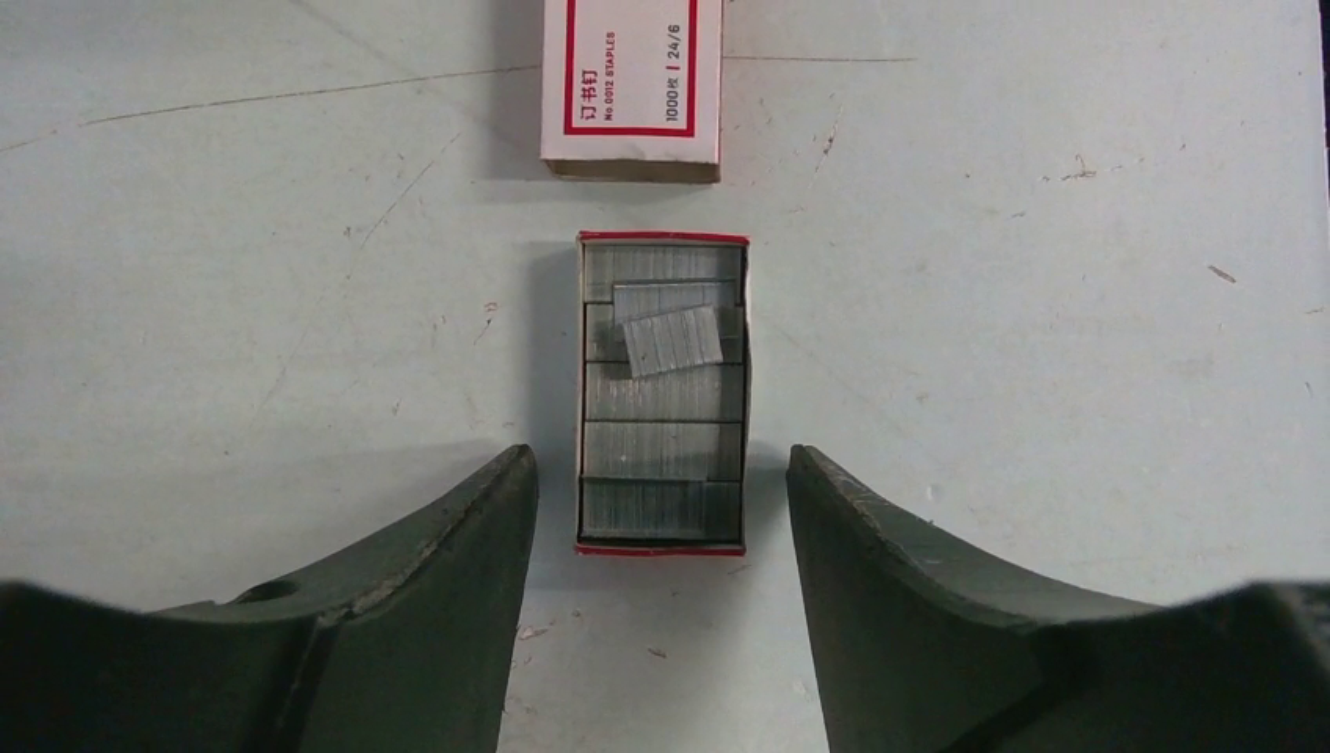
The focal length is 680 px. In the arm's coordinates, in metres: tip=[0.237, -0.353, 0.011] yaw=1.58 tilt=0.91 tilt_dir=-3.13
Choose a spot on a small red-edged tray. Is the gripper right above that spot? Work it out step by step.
Small red-edged tray: at (662, 392)
Spot straight below the gripper: (661, 459)
Error right in the picture: about 0.000 m
Error up in the picture: about 0.014 m
Picture right, in the arm's axes = (cos(yaw), sin(yaw)) = (cos(1.58), sin(1.58)) = (-0.009, 1.000)
Picture up, in the arm's axes = (-sin(yaw), cos(yaw)) = (-1.000, -0.009)
Move = error right * picture right + error up * picture up = 0.000 * (-0.009, 1.000) + 0.014 * (-1.000, -0.009) = (-0.014, 0.000) m
Target = tip + move = (0.237, -0.353) + (-0.014, 0.000) = (0.223, -0.353) m
Length of the move = sqrt((-0.014)^2 + 0.000^2) = 0.014 m
Lined up (within 0.02 m)? 0.014 < 0.02, so yes
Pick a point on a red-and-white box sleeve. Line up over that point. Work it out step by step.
Red-and-white box sleeve: at (632, 87)
Spot straight below the gripper: (661, 459)
Error right in the picture: about -0.005 m
Error up in the picture: about 0.077 m
Picture right, in the arm's axes = (cos(yaw), sin(yaw)) = (cos(1.58), sin(1.58)) = (-0.009, 1.000)
Picture up, in the arm's axes = (-sin(yaw), cos(yaw)) = (-1.000, -0.009)
Move = error right * picture right + error up * picture up = -0.005 * (-0.009, 1.000) + 0.077 * (-1.000, -0.009) = (-0.077, -0.006) m
Target = tip + move = (0.237, -0.353) + (-0.077, -0.006) = (0.160, -0.359) m
Length of the move = sqrt((-0.077)^2 + (-0.006)^2) = 0.077 m
Lined up already (within 0.02 m)? 0.077 >= 0.02, so no
